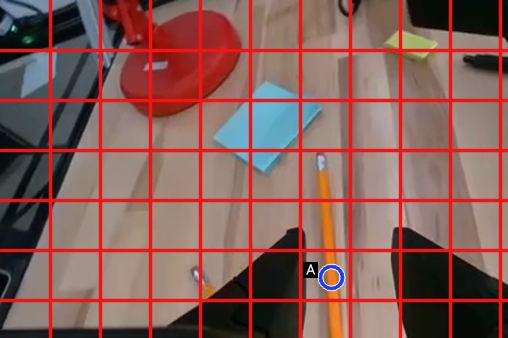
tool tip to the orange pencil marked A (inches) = 6.5
